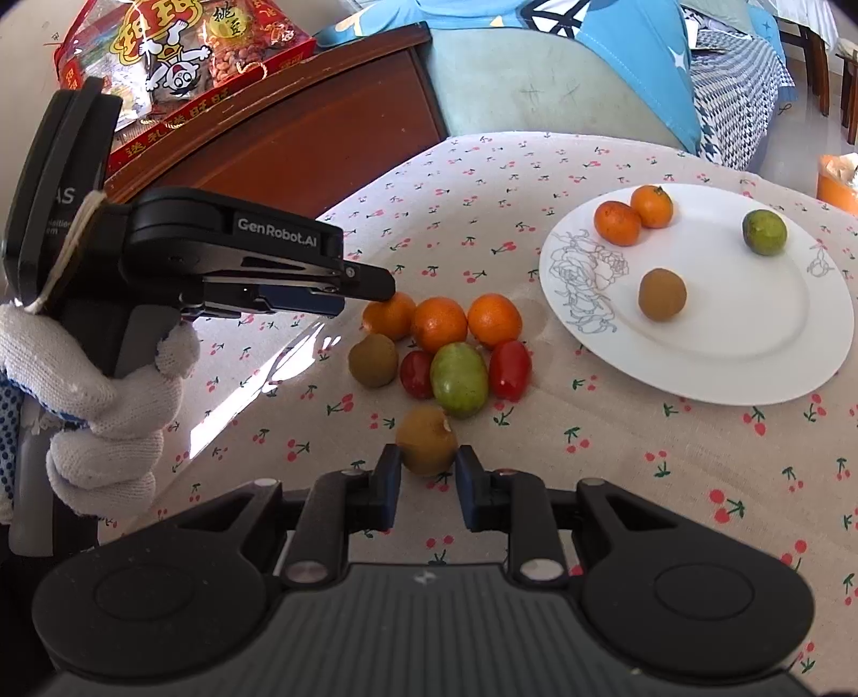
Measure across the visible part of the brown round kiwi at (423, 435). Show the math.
Physical size ≈ 2.6 cm
Edges: (412, 408), (439, 473)
Apparent size = √((439 − 412)² + (473 − 408)²) = 70 px
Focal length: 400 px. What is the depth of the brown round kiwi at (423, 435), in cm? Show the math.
Distance = focal length × physical size / apparent size = 400 × 2.6 / 70 = 14.9 cm
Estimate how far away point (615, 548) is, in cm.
5.8
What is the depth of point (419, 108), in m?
0.44
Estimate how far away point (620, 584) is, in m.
0.05
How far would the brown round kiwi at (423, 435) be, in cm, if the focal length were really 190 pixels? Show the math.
Distance = focal length × physical size / apparent size = 190 × 2.6 / 70 = 7.1 cm
